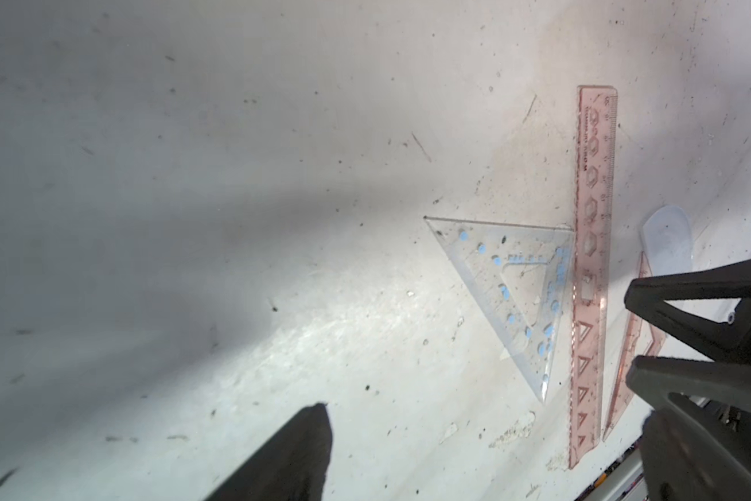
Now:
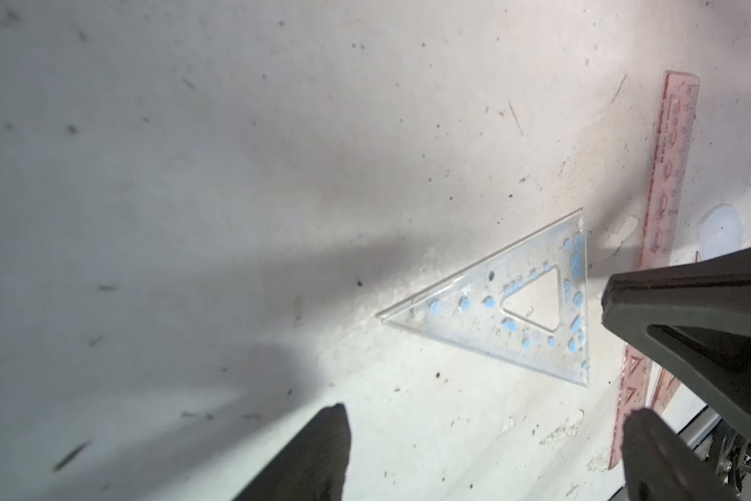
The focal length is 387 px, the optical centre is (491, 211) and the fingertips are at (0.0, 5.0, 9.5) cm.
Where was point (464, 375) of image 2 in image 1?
[396, 385]
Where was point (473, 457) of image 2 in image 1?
[416, 463]
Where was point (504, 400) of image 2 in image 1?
[443, 407]
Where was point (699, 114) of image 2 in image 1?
[623, 122]
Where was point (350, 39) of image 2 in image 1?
[242, 96]
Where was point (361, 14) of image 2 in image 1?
[250, 74]
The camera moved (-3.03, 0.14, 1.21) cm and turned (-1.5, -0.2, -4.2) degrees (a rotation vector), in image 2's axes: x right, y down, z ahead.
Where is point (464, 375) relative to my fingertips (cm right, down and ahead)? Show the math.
Match in image 1: (396, 385)
Lens distortion: small
With the camera's turn undone = (396, 385) rotated by (1.5, 0.2, 4.2) degrees = (387, 366)
Parallax in x = 387 − 464 = -77 px
Pixels from centre = 387 − 491 = -104 px
Depth = (focal length × move right − pixels from centre × move ahead) ÷ parallax = (387 × (-3.03) − (-104) × 1.21) ÷ (-77) = (-1172.61 − (-125.84)) ÷ (-77) = -1046.77 ÷ (-77) = 13.6 cm
Right of the camera ≈ -0.9 cm
Down from the camera ≈ 5.4 cm
Offset = (right, down, depth) − fingertips = (-0.9, 5.4, 13.6) − (0.0, 5.0, 9.5) = (-0.9, 0.4, 4.1) cm
Between the fingers? no
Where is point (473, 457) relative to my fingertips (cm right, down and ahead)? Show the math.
Match in image 1: (416, 463)
Lens distortion: small
With the camera's turn undone = (416, 463) rotated by (1.5, 0.2, 4.2) degrees = (401, 443)
Parallax in x = 401 − 473 = -72 px
Pixels from centre = 401 − 491 = -90 px
Depth = (focal length × move right − pixels from centre × move ahead) ÷ parallax = (387 × (-3.03) − (-90) × 1.21) ÷ (-72) = (-1172.61 − (-108.9)) ÷ (-72) = -1063.71 ÷ (-72) = 14.8 cm
Right of the camera ≈ -0.7 cm
Down from the camera ≈ 8.9 cm
Offset = (right, down, depth) − fingertips = (-0.7, 8.9, 14.8) − (0.0, 5.0, 9.5) = (-0.7, 3.9, 5.3) cm
Between the fingers? no
